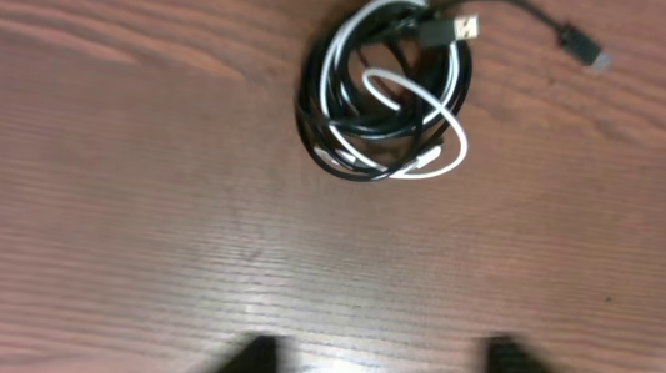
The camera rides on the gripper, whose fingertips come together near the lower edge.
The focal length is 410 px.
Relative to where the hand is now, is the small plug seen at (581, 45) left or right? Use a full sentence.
In the photo, the small plug seen at (581, 45) is found to the right of the gripper.
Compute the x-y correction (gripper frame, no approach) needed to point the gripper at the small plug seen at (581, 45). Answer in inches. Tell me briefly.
Move 5.3 in right and 2.1 in up.
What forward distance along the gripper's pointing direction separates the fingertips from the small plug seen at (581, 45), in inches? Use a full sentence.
Along where the gripper points, the separation between its tips and the small plug seen at (581, 45) is 8.8 in.
